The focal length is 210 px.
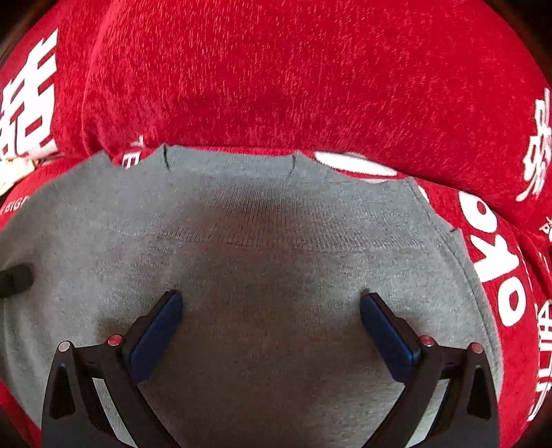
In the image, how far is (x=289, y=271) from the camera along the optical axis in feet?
0.400

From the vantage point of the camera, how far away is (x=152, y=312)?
3.28 inches

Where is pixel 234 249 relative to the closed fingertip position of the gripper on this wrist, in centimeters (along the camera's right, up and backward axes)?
(-2.4, 2.7, -0.1)

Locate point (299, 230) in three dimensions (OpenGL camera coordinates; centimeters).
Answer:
(1.9, 0.3, -14.2)

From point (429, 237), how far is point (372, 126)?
0.348ft

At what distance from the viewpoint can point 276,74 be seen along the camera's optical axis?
0.417 ft

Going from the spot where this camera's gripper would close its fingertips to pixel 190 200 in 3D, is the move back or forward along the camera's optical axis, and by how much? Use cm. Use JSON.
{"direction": "forward", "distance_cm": 2.8}

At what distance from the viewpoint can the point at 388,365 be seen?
0.070m

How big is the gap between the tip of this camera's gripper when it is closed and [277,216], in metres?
0.054

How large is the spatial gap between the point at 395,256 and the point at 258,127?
6.05 inches

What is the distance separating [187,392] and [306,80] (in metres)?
0.212

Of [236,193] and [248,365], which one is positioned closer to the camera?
[248,365]

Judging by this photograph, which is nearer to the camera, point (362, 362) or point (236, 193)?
point (362, 362)

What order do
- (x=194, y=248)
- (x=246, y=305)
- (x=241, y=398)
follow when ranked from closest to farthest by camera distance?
(x=241, y=398) → (x=246, y=305) → (x=194, y=248)

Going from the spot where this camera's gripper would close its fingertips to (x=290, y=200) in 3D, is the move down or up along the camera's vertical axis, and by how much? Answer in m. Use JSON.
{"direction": "up", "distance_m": 0.063}

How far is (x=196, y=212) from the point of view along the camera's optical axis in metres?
0.150

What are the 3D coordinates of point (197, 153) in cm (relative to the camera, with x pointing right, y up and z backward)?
(-7.2, 8.0, -18.9)

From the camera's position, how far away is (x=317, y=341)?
9.7 cm

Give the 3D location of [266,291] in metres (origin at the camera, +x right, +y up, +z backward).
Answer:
(-0.003, -0.031, -0.114)

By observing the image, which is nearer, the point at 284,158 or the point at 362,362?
the point at 362,362

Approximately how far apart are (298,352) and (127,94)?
0.836ft

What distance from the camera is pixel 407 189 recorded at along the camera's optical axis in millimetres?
170

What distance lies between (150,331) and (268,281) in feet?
0.225

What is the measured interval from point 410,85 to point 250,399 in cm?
23.5

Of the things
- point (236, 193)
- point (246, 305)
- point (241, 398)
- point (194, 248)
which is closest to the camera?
point (241, 398)

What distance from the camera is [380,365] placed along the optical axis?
0.286 feet

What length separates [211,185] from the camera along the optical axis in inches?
6.55
